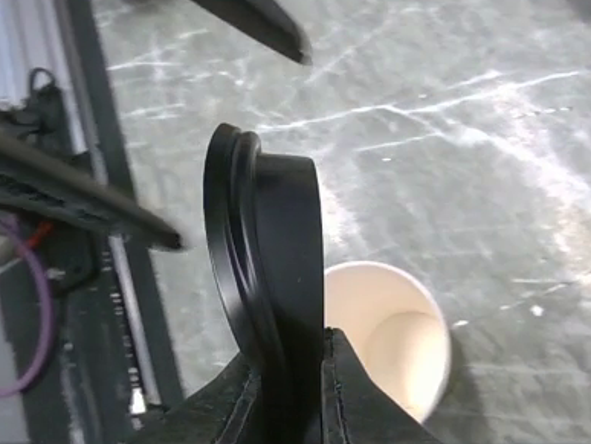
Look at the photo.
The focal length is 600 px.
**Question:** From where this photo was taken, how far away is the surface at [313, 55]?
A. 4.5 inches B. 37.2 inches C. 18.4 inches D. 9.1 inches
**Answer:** C. 18.4 inches

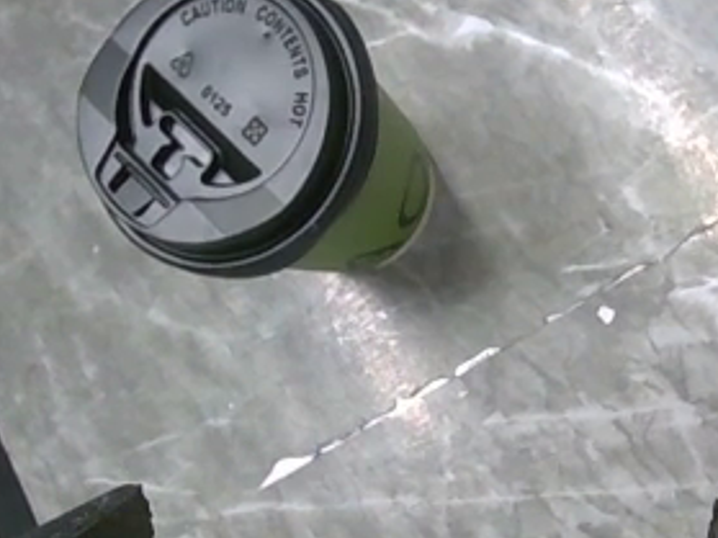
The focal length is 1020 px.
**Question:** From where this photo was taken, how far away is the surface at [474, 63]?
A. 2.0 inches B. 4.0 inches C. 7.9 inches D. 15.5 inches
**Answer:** D. 15.5 inches

